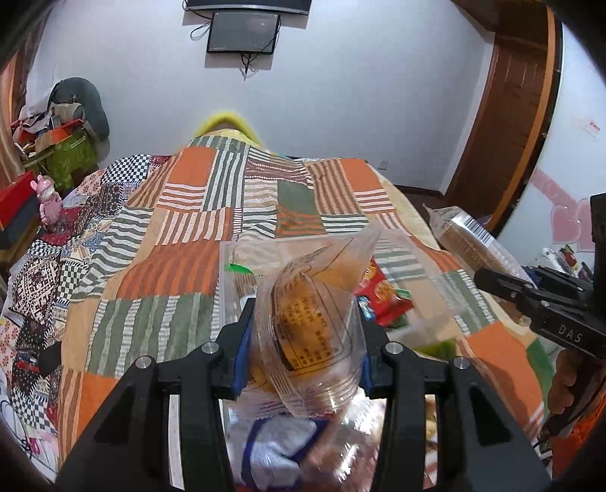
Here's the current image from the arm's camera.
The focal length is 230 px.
Query: Under 0.1m from the camera, the red packet?
Result: no
Query: Is point 341,288 less than 0.2m away from where the picture was taken?
Result: yes
